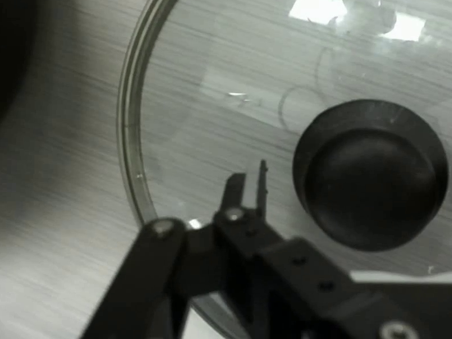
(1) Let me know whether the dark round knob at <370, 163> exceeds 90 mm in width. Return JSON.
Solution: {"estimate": false}
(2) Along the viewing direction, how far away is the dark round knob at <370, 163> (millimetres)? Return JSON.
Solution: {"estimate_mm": 144}
